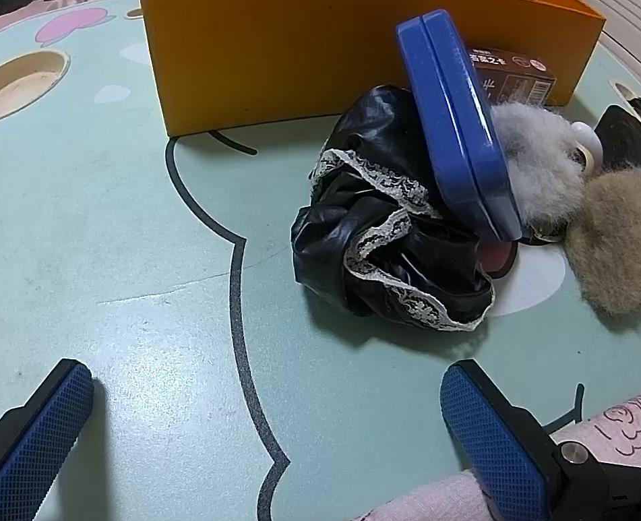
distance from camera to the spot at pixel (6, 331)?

approximately 11.0 cm

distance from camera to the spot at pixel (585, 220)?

approximately 14.0 cm

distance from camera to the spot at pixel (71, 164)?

approximately 15.7 cm

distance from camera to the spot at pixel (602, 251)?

approximately 13.5 cm

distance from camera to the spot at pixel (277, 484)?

approximately 9.9 cm

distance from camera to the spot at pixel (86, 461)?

approximately 9.3 cm

